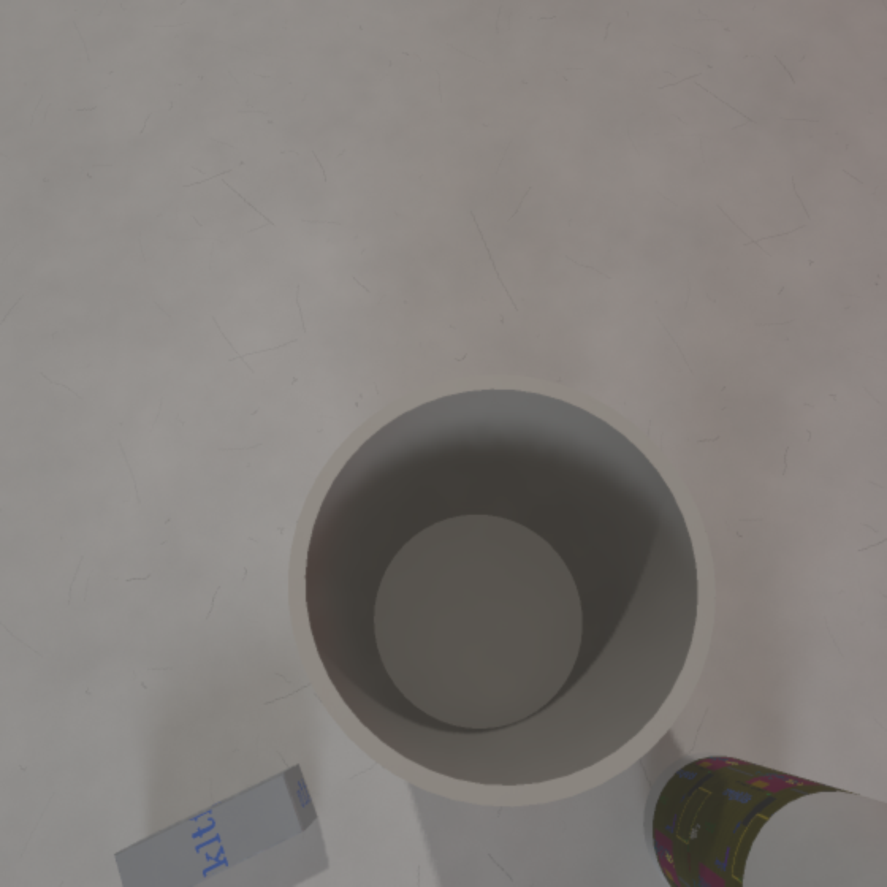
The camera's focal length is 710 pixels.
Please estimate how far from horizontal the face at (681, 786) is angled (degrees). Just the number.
90
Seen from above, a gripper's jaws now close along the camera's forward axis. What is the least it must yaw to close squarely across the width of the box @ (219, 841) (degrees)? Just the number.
24
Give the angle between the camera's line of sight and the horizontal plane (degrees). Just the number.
72
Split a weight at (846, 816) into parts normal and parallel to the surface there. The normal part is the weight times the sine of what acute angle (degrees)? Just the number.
26
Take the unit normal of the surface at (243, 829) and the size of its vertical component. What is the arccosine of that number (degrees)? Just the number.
0
